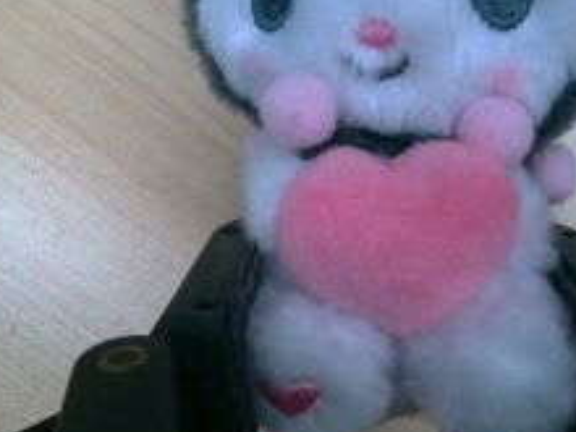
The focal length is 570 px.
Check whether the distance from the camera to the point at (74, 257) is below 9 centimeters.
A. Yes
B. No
B
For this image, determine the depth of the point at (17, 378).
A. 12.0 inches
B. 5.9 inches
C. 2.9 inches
B
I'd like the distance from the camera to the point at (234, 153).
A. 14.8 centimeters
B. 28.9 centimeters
A
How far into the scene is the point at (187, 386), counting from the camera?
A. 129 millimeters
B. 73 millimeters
B
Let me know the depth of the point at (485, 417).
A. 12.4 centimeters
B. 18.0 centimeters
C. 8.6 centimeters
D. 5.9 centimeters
D
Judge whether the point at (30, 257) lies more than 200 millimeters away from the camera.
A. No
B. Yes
A
